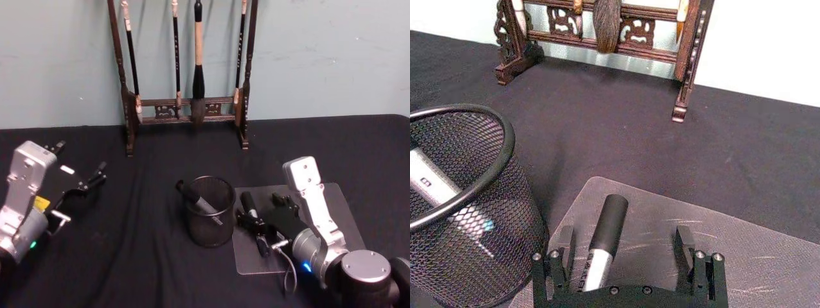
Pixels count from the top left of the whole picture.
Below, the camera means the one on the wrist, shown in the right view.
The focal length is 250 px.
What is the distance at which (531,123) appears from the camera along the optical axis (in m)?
0.295

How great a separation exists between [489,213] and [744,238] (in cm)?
17.7

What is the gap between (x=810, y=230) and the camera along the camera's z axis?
19.5cm

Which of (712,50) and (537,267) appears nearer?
(537,267)

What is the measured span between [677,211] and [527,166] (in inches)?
5.71

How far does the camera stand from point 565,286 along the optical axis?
0.120m

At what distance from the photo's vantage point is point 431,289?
0.131 metres

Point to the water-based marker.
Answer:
[602, 240]

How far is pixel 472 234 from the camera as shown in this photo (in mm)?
116

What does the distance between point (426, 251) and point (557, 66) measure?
347 millimetres

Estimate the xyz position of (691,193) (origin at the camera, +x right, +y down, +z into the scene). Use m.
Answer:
(0.068, 0.034, 0.222)

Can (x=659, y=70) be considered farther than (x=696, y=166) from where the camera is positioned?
Yes

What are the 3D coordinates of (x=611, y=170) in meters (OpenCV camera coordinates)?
(-0.002, 0.016, 0.242)

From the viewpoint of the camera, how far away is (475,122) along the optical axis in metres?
0.153

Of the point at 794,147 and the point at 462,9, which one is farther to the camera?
the point at 462,9

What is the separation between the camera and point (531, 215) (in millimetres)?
162

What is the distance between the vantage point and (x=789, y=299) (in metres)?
0.160

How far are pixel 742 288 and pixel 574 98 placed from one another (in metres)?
0.271
